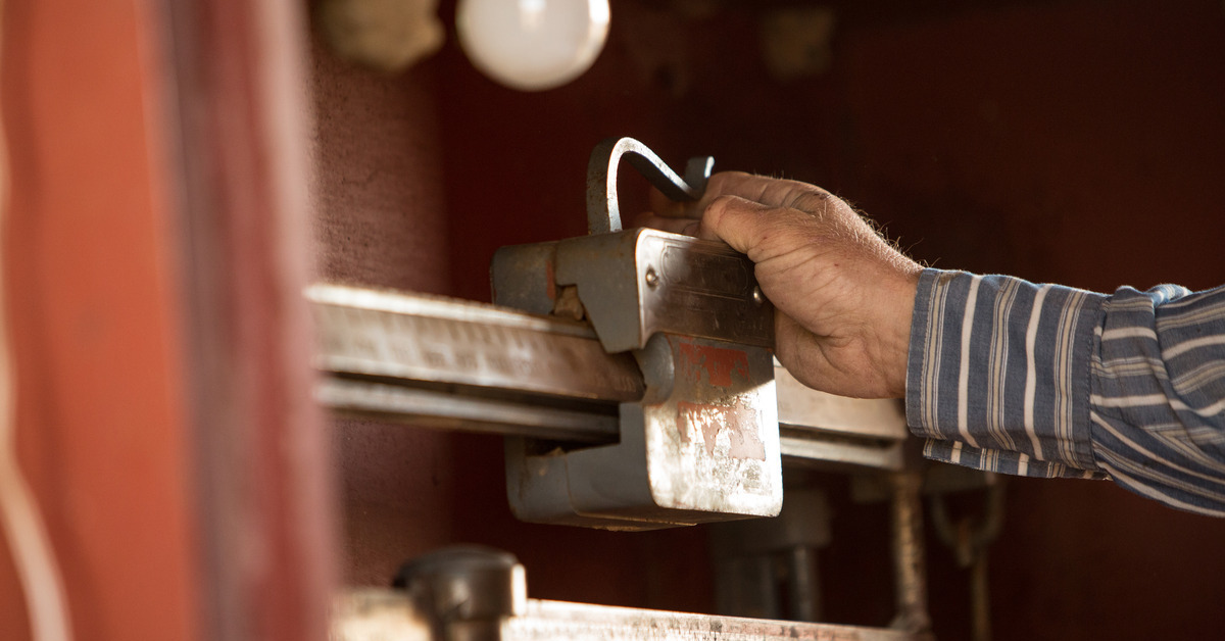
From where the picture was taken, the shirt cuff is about nine hundred forty-four millimetres away.
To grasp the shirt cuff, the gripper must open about one hundred twenty millimetres.
